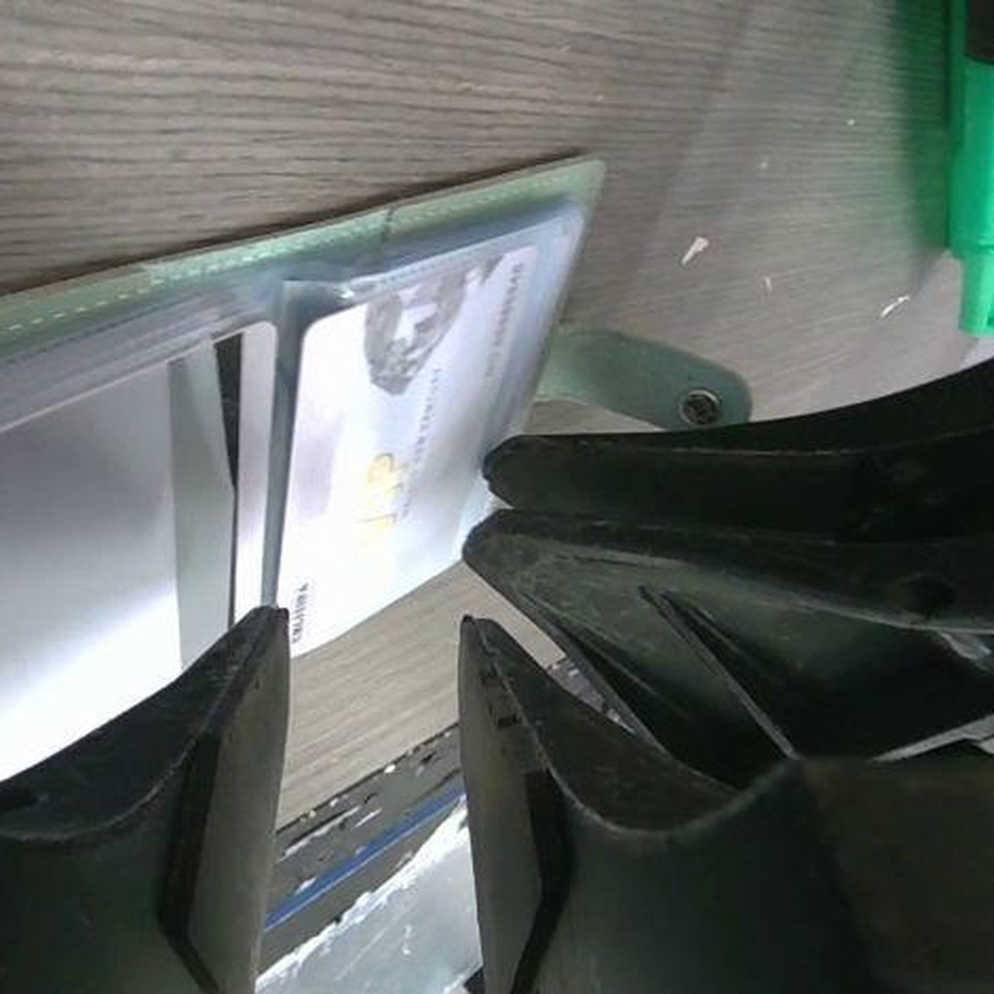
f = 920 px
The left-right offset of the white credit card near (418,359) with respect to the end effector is 9 millimeters to the right.
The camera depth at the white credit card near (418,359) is 164 millimeters.
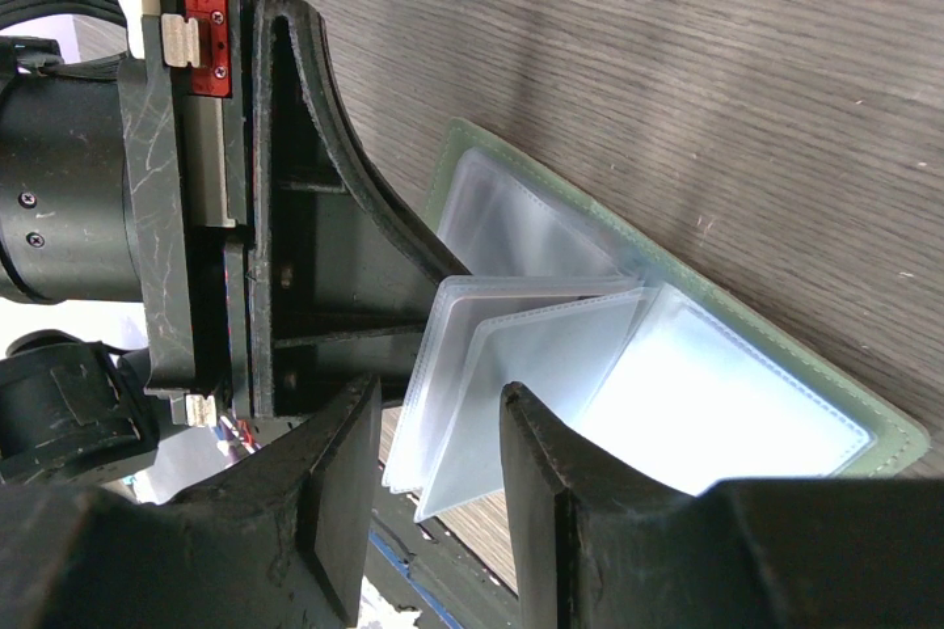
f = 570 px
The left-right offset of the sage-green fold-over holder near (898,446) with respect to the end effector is 110 millimeters to the right.
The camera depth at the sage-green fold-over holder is 133 millimeters.
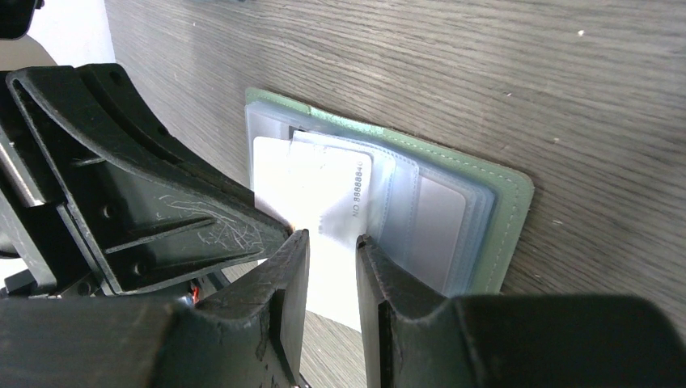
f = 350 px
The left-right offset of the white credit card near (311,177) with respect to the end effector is 9 millimeters to the left.
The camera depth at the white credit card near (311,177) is 157 millimeters.
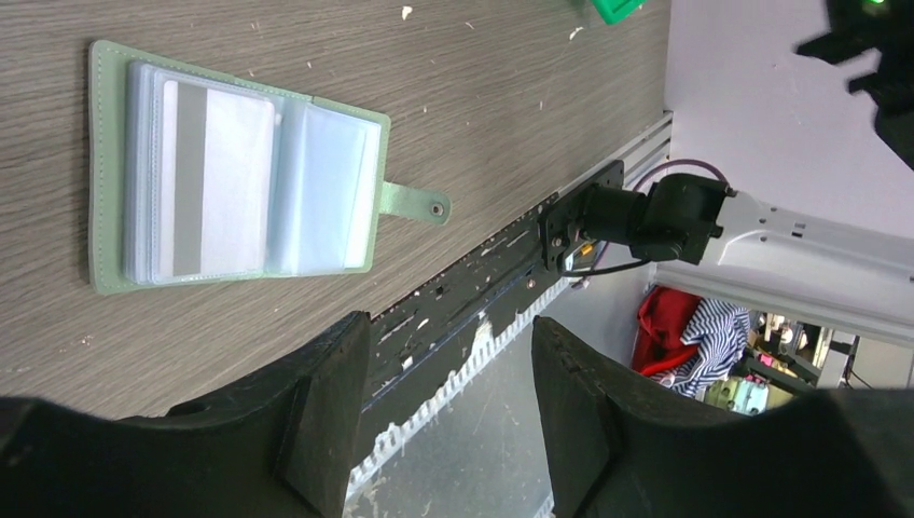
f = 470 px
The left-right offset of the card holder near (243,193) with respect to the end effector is 103 millimeters to the left.
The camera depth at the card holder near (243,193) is 229 millimeters.
